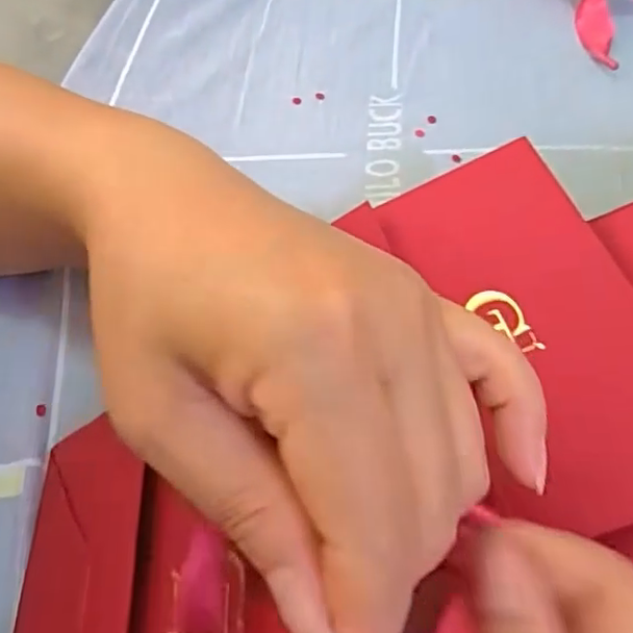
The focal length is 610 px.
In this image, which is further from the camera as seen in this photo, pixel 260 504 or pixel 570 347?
pixel 570 347

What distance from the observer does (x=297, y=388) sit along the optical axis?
120 millimetres

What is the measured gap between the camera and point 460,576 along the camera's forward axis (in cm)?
16.5

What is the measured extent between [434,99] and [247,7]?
0.14m

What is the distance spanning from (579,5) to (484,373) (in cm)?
33.7

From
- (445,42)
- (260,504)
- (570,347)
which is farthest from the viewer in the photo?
(445,42)

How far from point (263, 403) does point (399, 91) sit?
28.2 cm

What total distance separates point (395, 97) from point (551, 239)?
0.15m

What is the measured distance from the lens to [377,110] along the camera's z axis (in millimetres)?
343

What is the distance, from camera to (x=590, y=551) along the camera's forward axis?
0.17 metres

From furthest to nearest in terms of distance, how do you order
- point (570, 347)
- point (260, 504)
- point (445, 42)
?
point (445, 42) > point (570, 347) > point (260, 504)

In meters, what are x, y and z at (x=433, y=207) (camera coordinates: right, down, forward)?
(0.049, -0.050, 0.265)

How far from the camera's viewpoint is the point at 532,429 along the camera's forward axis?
17.2 centimetres

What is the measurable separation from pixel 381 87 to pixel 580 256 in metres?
0.16

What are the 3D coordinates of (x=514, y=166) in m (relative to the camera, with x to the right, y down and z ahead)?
(0.082, -0.066, 0.255)

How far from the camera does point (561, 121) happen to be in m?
0.35

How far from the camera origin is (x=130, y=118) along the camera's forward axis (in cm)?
18.8

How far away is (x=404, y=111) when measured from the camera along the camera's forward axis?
344 millimetres

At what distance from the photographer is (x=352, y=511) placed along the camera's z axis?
0.410 feet

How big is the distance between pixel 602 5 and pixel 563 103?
3.71 inches

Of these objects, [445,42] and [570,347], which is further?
[445,42]

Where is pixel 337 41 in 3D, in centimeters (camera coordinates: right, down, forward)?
(1.4, -17.9, 36.4)
